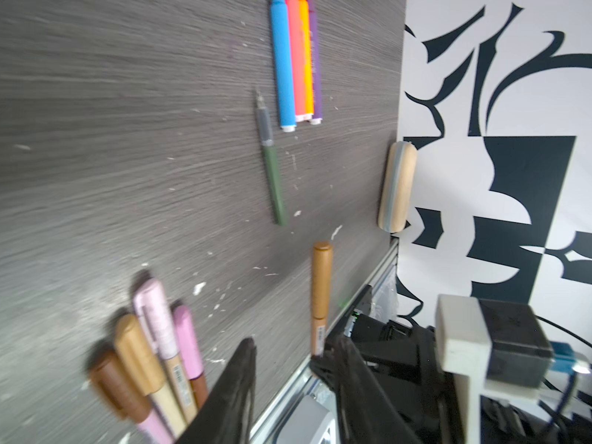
The 3D distance between the spot at column 552, row 267 and the spot at column 513, row 392 comes to 0.561 m.
The spot at column 563, row 280 sits 0.514 m from the camera.
A string stretched from the spot at column 563, row 280 to the spot at column 414, row 274 would measure 0.283 m.
Of the two, the spot at column 552, row 267 and the spot at column 357, row 51, the one nearest the camera is the spot at column 357, row 51.
The depth of the spot at column 513, row 392 is 0.136 m.
The spot at column 357, row 51 and the spot at column 226, row 122 sit about 0.257 m from each other.
